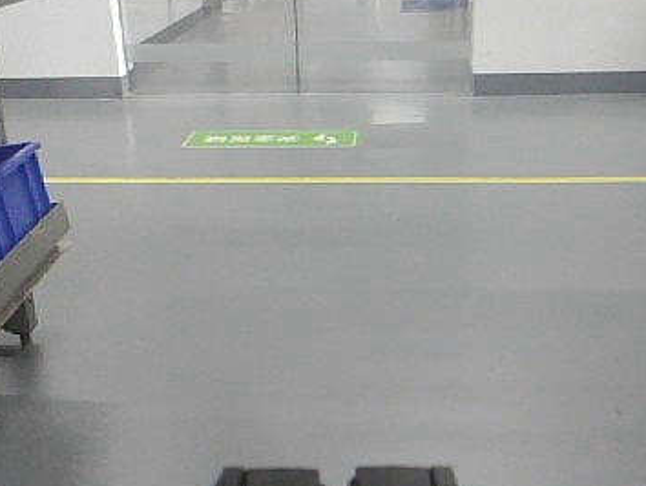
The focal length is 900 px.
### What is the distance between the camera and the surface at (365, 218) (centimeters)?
290.5 cm

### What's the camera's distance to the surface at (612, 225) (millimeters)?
2764 mm

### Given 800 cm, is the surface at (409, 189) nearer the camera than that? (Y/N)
Y

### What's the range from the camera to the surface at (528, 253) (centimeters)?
257.7 cm

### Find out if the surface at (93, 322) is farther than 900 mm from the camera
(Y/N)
Y

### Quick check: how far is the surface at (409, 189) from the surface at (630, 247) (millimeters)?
828 mm

